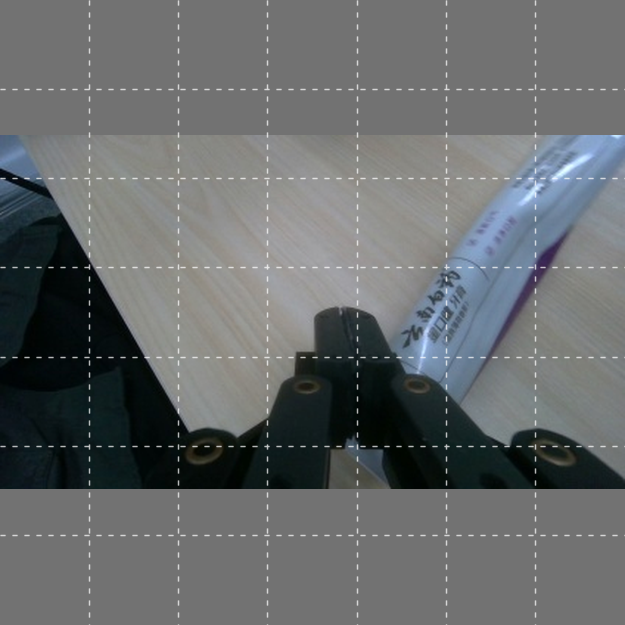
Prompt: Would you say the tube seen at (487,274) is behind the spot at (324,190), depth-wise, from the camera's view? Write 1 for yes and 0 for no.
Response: 0

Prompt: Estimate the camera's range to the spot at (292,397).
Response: 6.7 cm.

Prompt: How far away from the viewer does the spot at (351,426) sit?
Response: 7.9 cm.

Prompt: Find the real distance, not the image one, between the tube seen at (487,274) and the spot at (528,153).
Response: 9.0 cm.

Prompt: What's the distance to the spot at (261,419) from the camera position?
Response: 12.9 cm.

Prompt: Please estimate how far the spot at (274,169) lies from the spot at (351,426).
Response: 15.4 cm.

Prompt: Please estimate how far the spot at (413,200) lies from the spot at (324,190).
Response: 4.7 cm.

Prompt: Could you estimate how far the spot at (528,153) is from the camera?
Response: 17.0 cm.

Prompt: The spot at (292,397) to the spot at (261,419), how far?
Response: 6.9 cm.

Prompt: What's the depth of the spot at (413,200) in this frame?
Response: 16.5 cm.

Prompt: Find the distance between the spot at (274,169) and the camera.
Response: 18.2 cm.

